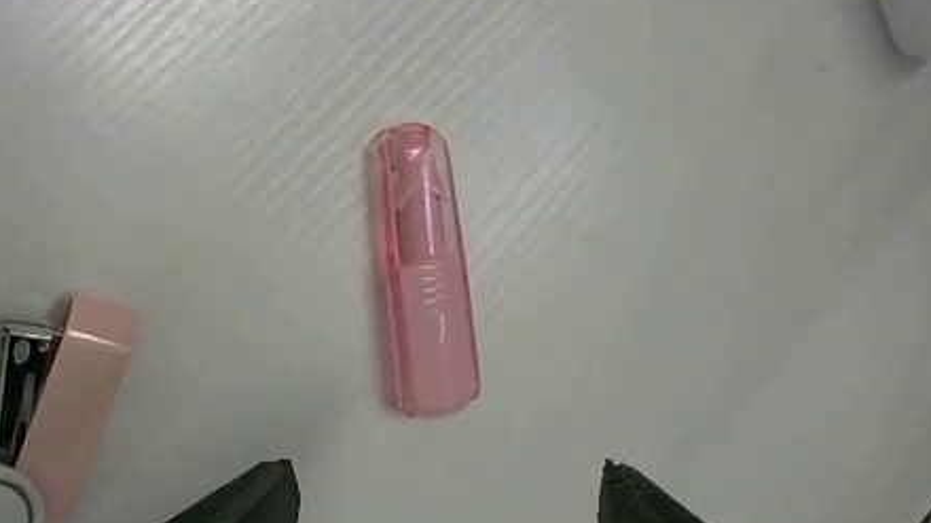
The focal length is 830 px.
(1) Along the direction of approach, how far does the pink-white stapler lie ahead of the tips?
A) 0.8 centimeters
B) 2.1 centimeters
C) 3.3 centimeters
D) 1.3 centimeters
Solution: C)
(2) How far across, left or right, is the pink stub from the jaws?
Solution: left: 0.8 centimeters
(3) how much further does the gripper need to advance to be level with the pink stub
A) 1.3 centimeters
B) 9.4 centimeters
C) 4.9 centimeters
D) 2.6 centimeters
Solution: B)
(4) If I wanted my jaws lined up with the pink-white stapler, how far would I slide sideways?
A) right: 10.2 centimeters
B) left: 10.2 centimeters
Solution: B)
